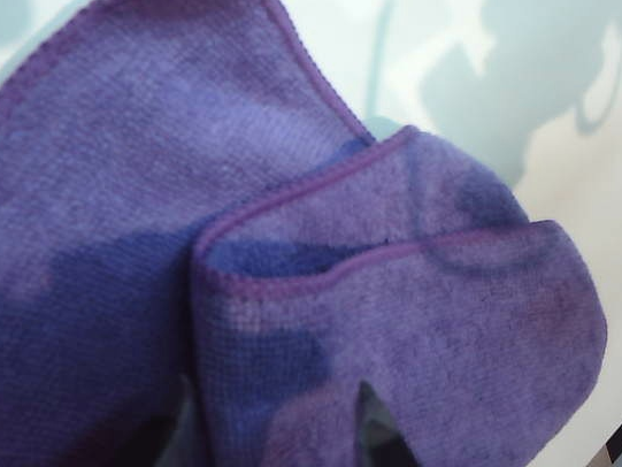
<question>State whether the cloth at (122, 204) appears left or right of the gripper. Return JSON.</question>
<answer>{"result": "left"}</answer>
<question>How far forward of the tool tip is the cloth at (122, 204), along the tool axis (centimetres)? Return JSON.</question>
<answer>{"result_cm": 3.5}</answer>
